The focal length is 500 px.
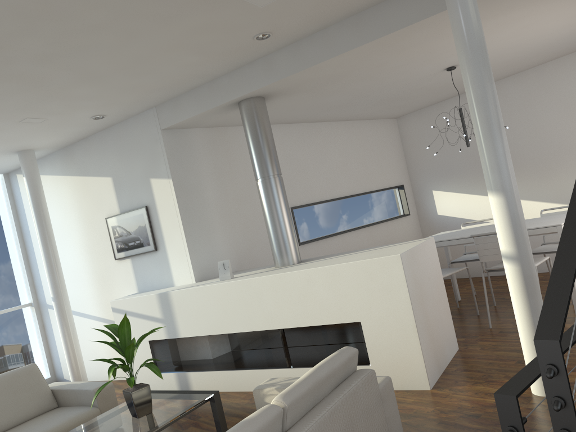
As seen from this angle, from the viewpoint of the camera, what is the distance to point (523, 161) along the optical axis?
5.51m

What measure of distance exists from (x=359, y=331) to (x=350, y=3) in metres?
2.05

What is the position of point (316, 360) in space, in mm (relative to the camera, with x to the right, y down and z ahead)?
(198, 899, 3415)

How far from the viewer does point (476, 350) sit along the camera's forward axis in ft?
11.6

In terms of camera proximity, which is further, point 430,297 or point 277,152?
point 277,152

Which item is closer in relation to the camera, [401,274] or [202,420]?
[401,274]

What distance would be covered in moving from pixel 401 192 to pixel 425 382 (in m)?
3.82

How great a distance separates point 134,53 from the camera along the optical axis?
10.1 feet

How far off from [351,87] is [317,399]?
3.05m

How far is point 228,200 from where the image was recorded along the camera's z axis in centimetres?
466

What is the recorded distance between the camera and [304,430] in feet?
5.82

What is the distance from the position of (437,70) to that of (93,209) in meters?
3.50

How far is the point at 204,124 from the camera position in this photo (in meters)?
4.45

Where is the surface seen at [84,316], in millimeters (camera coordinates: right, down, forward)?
(-2125, 910, 5197)

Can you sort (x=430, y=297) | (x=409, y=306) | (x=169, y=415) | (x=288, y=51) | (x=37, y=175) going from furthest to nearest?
(x=37, y=175) > (x=288, y=51) > (x=430, y=297) > (x=409, y=306) > (x=169, y=415)

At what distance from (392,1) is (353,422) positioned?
2487 millimetres

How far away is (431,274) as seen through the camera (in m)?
3.42

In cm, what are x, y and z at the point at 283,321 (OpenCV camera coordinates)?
(-3, 65, 351)

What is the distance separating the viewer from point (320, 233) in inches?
217

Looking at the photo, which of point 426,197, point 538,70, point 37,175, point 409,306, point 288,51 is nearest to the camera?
point 409,306

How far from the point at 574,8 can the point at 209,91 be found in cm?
271

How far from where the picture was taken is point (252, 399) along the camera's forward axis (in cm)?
356

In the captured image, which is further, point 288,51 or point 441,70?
point 441,70
